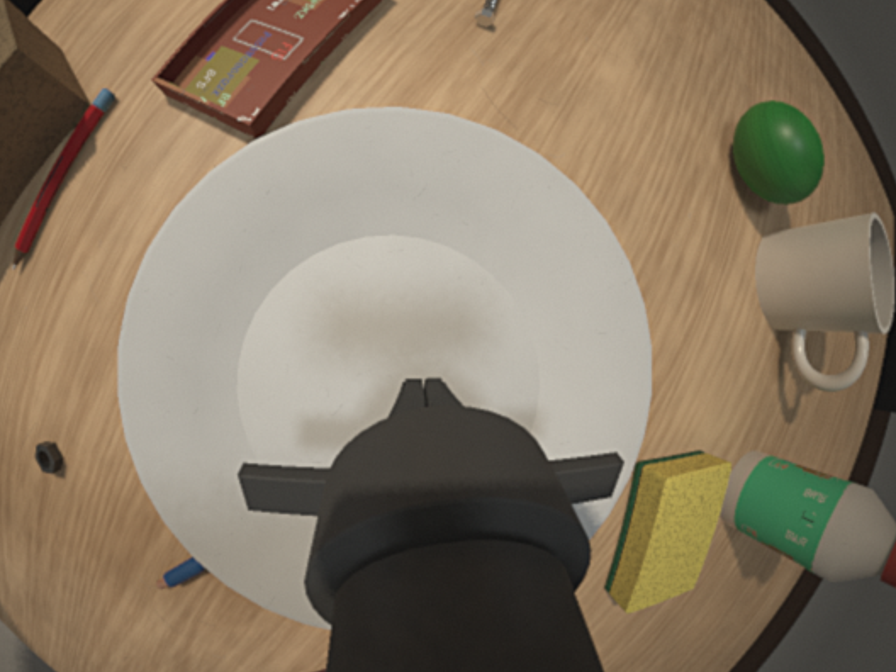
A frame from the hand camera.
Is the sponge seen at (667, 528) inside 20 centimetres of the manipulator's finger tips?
Yes
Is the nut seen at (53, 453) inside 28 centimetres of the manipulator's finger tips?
Yes
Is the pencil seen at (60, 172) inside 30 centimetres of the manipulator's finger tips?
Yes
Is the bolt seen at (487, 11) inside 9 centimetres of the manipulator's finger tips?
No
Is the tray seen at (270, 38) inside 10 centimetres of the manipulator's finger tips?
No
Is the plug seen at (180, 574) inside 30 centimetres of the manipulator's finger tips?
Yes
